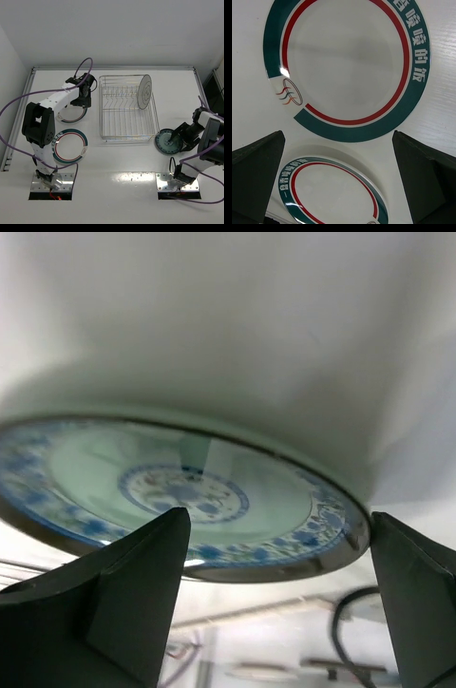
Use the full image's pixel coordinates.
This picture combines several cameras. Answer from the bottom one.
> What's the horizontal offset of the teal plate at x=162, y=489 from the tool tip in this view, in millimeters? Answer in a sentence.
Seen from the wrist camera, the teal plate at x=162, y=489 is offset from the fingertips by 44 millimeters left.
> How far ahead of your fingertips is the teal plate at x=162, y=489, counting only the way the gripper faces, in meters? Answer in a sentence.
Measured along the approach axis, the fingertips are short of the teal plate at x=162, y=489 by 0.007 meters.
